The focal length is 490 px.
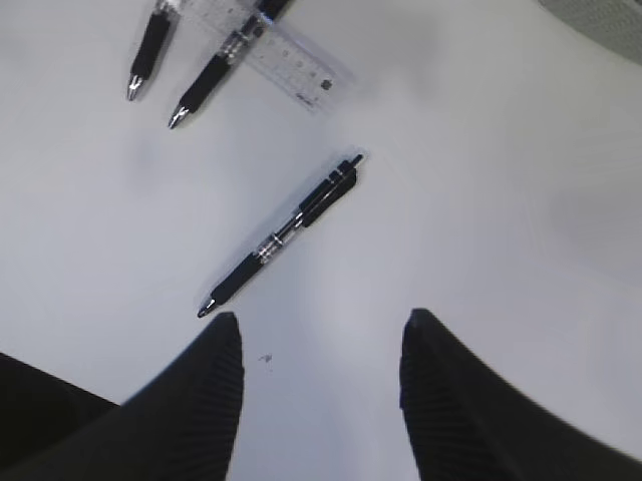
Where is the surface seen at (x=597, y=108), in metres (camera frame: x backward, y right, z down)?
(-0.312, 0.172, -0.071)

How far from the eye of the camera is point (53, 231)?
31.7cm

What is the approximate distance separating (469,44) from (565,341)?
203 millimetres

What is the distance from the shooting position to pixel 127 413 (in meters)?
0.076

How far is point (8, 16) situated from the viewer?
0.992ft

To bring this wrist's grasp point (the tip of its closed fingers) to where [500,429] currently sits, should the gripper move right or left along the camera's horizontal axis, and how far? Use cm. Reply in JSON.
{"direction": "right", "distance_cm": 2.6}

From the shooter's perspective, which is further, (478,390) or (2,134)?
(2,134)

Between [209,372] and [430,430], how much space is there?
0.143ft

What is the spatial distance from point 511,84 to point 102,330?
306 mm

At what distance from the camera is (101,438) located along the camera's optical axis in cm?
6.9

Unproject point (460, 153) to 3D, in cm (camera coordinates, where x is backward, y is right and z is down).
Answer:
(-31.4, 8.8, -4.3)

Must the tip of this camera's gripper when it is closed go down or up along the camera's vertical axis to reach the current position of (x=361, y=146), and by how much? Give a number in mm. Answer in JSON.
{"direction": "up", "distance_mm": 73}

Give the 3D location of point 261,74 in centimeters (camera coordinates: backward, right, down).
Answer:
(-30.7, -3.8, -9.1)

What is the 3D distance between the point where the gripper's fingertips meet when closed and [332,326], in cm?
21.1

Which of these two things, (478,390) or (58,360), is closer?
(478,390)

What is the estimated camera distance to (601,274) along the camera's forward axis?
325 millimetres

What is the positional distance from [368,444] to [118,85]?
286mm

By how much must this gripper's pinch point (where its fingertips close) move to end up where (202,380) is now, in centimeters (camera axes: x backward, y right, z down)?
(3.6, -1.9, 0.2)

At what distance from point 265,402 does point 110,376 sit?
10.4 cm

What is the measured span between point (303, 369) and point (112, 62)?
0.230m

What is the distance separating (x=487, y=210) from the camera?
12.55 inches

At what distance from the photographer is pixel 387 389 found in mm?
333

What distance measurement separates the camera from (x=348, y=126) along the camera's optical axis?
0.311 metres

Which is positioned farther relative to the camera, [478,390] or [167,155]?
[167,155]

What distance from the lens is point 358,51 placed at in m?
0.306
